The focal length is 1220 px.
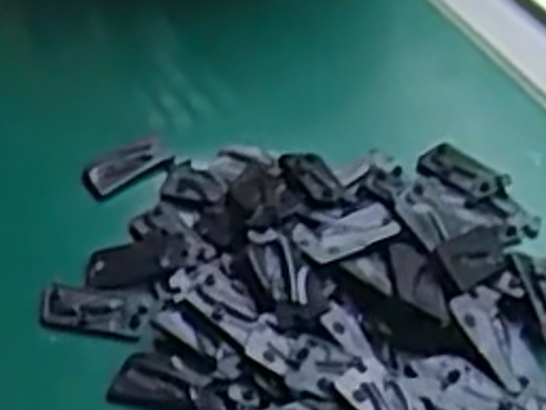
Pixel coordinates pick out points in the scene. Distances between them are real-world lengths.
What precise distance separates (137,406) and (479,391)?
3.84 inches

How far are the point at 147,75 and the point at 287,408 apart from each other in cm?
31.0

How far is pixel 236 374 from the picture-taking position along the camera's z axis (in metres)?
0.360

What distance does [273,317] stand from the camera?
365 mm

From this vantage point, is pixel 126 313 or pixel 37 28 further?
pixel 37 28

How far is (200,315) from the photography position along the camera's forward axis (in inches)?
14.67

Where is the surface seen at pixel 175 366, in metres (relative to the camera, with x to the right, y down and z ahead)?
(-0.029, 0.048, 0.364)

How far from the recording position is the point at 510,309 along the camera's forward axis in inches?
15.06

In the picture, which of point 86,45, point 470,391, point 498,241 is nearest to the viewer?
point 470,391

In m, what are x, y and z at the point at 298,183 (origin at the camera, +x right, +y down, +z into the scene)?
(0.008, -0.007, 0.407)

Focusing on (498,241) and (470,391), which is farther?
(498,241)

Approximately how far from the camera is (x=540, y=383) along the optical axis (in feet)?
1.206

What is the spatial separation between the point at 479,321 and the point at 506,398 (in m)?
0.026

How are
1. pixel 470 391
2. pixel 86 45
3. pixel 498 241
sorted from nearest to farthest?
pixel 470 391, pixel 498 241, pixel 86 45

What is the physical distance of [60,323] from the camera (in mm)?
382

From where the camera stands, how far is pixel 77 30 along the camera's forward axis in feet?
2.004

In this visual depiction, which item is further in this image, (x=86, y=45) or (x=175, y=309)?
(x=86, y=45)

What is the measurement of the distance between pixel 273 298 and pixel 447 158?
102 mm

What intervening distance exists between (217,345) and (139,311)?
3.2 cm

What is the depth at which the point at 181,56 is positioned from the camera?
0.619 metres

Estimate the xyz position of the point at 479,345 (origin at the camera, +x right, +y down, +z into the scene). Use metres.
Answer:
(0.059, 0.041, 0.368)

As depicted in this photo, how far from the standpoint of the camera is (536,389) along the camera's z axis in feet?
1.198

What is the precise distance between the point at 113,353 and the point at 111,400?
18 millimetres
